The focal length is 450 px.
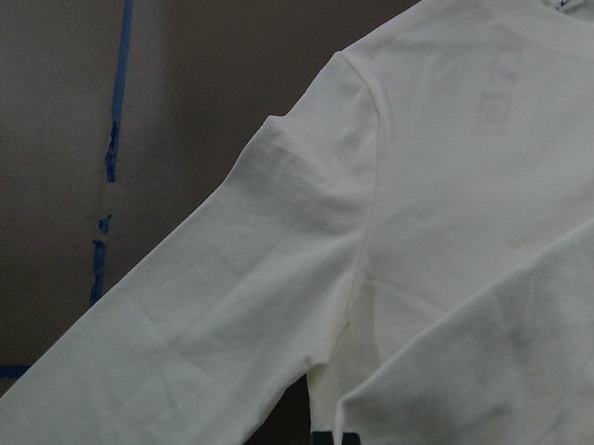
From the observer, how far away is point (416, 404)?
8.82 inches

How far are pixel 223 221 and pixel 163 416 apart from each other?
0.441 ft

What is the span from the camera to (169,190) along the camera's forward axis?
0.338 metres

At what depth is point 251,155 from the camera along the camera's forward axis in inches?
12.83

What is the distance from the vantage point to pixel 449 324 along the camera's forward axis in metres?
0.230

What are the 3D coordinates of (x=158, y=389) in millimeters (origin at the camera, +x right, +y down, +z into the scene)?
(-92, 111, 296)

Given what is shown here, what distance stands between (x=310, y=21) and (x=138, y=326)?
0.261 metres

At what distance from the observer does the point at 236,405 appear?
27.9 centimetres

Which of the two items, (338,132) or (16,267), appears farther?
(16,267)

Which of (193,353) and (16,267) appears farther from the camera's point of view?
(16,267)

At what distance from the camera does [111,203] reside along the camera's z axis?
0.349m

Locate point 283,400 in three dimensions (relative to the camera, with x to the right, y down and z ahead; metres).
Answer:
(-0.008, 0.109, 0.274)

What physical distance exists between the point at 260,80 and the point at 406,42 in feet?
0.362

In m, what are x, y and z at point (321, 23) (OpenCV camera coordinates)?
(0.019, -0.153, 0.341)

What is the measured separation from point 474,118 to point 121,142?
269 mm

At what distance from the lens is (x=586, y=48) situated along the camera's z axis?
0.922 ft

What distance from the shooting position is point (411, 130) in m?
0.298

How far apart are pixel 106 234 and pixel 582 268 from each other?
31.8cm

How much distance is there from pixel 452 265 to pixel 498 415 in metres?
0.083

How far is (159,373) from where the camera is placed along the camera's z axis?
0.981ft

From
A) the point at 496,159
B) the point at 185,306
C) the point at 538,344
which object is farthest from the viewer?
the point at 185,306

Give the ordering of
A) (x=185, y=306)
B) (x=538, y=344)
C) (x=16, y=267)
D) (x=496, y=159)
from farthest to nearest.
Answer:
1. (x=16, y=267)
2. (x=185, y=306)
3. (x=496, y=159)
4. (x=538, y=344)

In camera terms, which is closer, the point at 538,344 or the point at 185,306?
the point at 538,344
